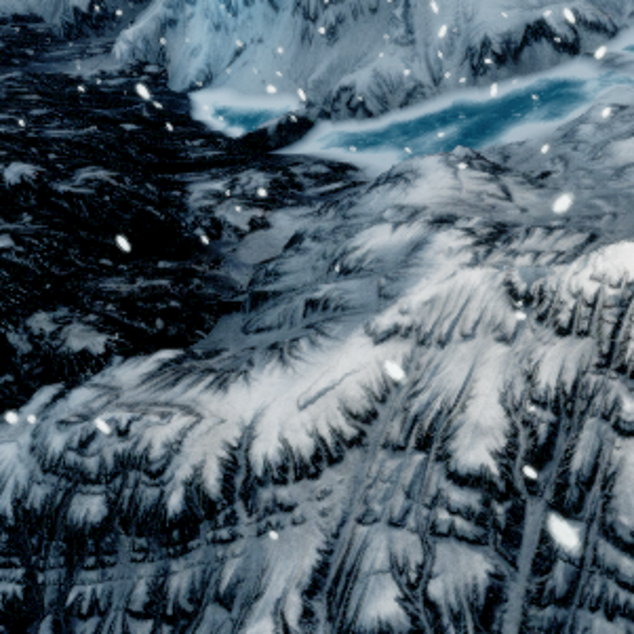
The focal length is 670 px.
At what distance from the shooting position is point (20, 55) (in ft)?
56.3

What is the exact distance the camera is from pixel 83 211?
7.14 meters

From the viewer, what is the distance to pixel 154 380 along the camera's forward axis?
4.97 m

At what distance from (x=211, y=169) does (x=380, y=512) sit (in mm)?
5958

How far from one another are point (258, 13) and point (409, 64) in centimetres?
438

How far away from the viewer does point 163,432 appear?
4255 mm

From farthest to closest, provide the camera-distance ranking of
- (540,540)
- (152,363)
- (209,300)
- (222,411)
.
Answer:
(209,300)
(152,363)
(222,411)
(540,540)

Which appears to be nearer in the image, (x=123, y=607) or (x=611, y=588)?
(x=611, y=588)

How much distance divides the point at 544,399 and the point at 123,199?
5.31m

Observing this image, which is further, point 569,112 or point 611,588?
point 569,112

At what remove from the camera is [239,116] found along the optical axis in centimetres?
1206

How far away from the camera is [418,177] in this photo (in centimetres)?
617

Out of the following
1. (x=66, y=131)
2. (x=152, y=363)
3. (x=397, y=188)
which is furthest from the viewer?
(x=66, y=131)

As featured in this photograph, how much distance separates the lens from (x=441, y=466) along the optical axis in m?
3.45

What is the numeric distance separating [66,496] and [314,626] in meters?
1.87

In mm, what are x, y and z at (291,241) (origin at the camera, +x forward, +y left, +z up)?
(6850, 201, 739)

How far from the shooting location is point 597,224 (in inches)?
181

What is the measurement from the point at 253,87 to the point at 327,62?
6.36 ft

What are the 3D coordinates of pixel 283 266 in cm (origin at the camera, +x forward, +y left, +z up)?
(613, 25, 44)

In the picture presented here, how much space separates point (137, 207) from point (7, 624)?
13.6ft

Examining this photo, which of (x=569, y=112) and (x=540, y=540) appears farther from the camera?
(x=569, y=112)

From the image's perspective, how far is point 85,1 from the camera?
730 inches

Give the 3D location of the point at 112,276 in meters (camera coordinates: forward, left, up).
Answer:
(6.70, 1.84, 0.35)
